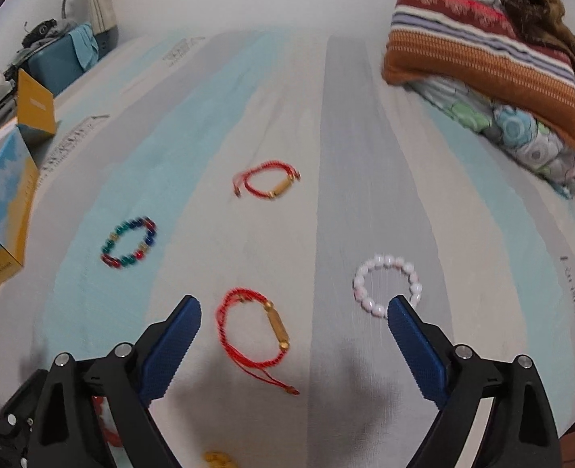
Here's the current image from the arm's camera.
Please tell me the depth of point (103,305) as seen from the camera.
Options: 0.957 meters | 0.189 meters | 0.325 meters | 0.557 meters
0.189 meters
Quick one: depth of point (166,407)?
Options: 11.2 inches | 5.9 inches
5.9 inches
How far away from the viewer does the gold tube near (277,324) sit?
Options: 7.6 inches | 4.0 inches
7.6 inches
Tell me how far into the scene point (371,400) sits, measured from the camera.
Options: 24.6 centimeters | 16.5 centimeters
16.5 centimeters
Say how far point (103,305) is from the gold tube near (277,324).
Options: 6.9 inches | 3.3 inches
6.9 inches
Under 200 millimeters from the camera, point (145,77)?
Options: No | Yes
No
